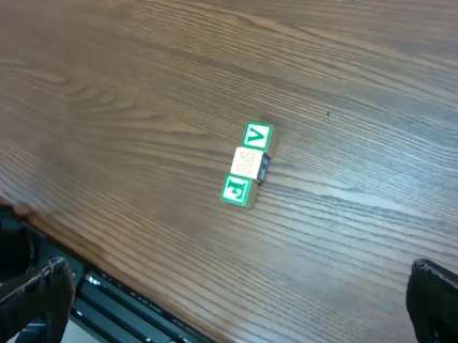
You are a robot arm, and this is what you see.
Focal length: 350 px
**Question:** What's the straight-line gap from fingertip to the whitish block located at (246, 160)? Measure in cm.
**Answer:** ~27.6 cm

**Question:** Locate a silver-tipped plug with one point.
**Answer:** I can't tell, because I don't see any silver-tipped plug.

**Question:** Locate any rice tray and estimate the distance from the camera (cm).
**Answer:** I don't see the rice tray anywhere in the frame.

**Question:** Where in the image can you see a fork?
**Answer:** I can't spot any fork.

